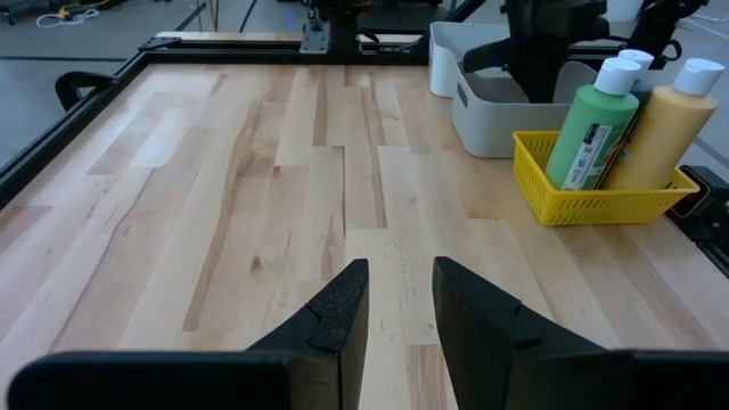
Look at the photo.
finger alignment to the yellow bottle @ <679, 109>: right 25 centimeters / up 3 centimeters
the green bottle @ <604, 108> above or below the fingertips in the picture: above
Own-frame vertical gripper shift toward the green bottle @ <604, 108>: up
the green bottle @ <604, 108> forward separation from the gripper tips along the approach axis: 22 centimeters
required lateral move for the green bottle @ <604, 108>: right
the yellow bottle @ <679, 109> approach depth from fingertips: 23 centimeters
